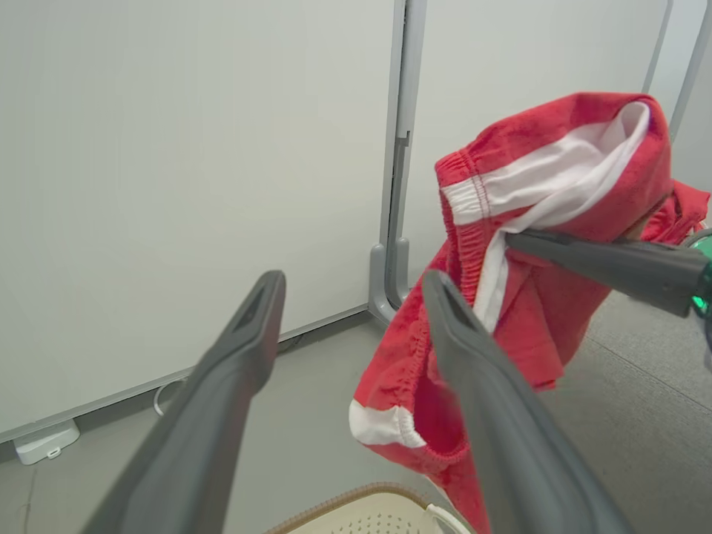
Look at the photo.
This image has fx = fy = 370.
measured depth of the spot at x=317, y=117 (millimetres)	662
measured depth of the spot at x=207, y=416 (millimetres)	65
measured depth of the spot at x=127, y=367 (millimetres)	658
